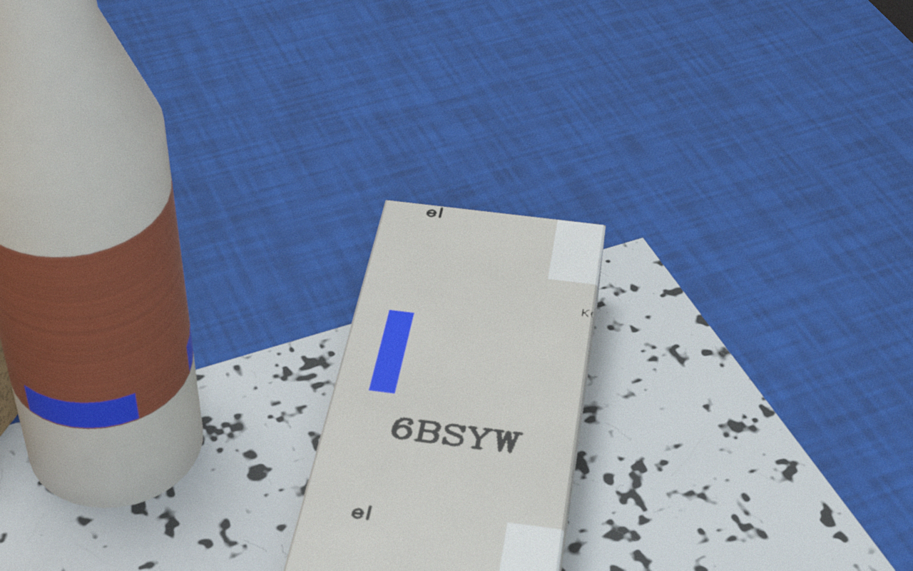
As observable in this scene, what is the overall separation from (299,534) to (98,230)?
11.1 centimetres

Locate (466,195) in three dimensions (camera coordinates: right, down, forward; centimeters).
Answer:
(0.4, -3.6, 70.2)

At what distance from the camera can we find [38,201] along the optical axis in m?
0.490

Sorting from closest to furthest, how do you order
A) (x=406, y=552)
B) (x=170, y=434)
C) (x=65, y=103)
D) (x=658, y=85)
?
(x=65, y=103), (x=406, y=552), (x=170, y=434), (x=658, y=85)

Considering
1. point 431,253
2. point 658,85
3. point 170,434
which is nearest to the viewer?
point 170,434

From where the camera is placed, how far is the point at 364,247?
2.228 ft

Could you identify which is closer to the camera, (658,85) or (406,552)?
(406,552)

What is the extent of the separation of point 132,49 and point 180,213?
11.3 cm

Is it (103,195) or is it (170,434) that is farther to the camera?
(170,434)

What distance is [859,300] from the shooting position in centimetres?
66.3

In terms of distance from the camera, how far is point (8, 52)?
0.472m

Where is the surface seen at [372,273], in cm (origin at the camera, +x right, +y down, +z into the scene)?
(-2.9, -0.4, 61.3)

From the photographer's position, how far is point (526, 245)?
2.049ft

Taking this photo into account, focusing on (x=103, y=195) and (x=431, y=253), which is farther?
(x=431, y=253)

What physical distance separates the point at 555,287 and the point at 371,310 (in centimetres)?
6.5

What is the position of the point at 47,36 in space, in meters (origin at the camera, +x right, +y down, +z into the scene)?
(-0.110, -0.067, 0.469)

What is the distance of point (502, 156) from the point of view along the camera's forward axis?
2.363 ft

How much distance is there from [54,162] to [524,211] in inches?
9.95

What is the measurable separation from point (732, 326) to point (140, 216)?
0.244 m

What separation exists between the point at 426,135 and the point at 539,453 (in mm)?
213

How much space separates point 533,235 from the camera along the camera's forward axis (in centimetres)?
62.8

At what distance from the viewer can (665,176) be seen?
71.3cm

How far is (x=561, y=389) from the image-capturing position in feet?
1.885
